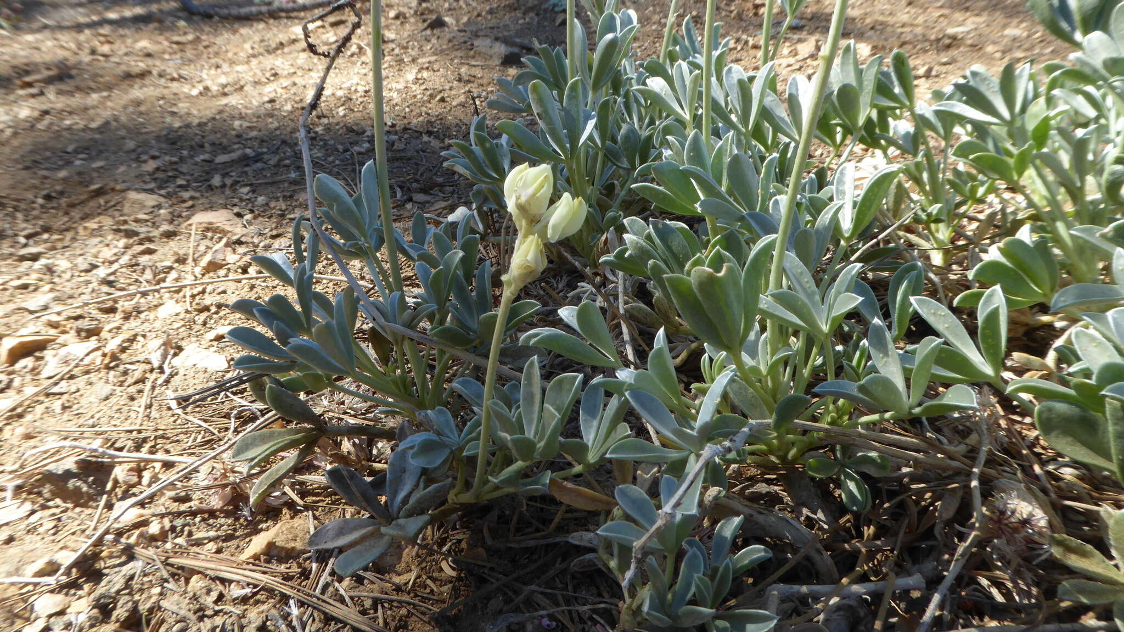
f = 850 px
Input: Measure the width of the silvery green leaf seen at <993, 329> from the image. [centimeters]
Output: 0.8 centimeters
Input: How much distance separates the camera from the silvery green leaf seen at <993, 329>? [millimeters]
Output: 260 millimeters
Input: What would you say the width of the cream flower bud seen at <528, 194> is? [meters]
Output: 0.013 meters
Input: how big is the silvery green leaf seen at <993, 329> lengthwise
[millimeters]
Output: 27 millimeters
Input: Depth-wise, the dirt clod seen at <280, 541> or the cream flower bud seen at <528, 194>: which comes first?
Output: the cream flower bud
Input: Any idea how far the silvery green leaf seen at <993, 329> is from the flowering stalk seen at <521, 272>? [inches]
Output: 5.8 inches
